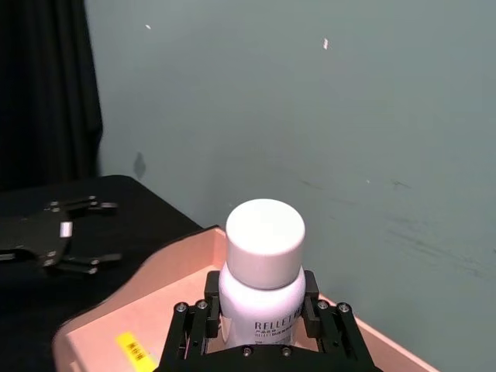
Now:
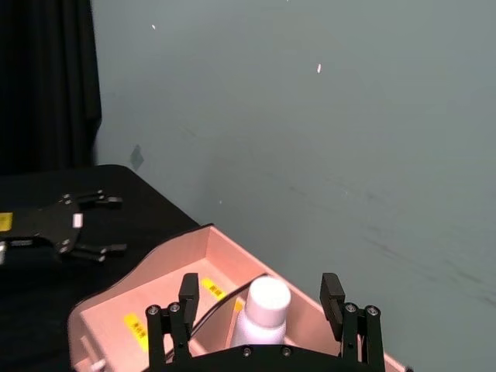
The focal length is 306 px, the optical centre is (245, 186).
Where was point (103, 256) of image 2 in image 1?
[94, 267]
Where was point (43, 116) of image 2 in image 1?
[44, 130]
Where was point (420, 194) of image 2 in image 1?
[456, 175]
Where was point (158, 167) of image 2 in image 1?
[161, 173]
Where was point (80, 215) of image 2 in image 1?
[68, 224]
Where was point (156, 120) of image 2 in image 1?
[156, 124]
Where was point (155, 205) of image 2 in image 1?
[159, 213]
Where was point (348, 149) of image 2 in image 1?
[366, 131]
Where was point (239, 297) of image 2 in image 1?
hidden
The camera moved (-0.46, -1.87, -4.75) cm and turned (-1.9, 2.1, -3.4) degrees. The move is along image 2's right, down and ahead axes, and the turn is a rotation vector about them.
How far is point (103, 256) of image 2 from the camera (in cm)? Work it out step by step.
In image 1: (94, 267)
Lens distortion: small
Without the rotation = (94, 267) rotated by (1.9, -2.1, 3.4) degrees = (77, 248)
Parallax in x = 77 - 103 = -26 px
Pixels from centre = 77 - 245 = -168 px
Depth = (focal length * move right - pixels from centre * move ahead) / parallax = (306 * (-0.46) - (-168) * (-4.75)) / (-26) = (-140.76 - 798) / (-26) = -938.76 / (-26) = 36.1 cm
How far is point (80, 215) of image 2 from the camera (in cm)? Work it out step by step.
In image 1: (68, 224)
Lens distortion: small
Without the rotation = (68, 224) rotated by (1.9, -2.1, 3.4) degrees = (52, 203)
Parallax in x = 52 - 80 = -28 px
Pixels from centre = 52 - 245 = -193 px
Depth = (focal length * move right - pixels from centre * move ahead) / parallax = (306 * (-0.46) - (-193) * (-4.75)) / (-28) = (-140.76 - 916.75) / (-28) = -1057.51 / (-28) = 37.8 cm
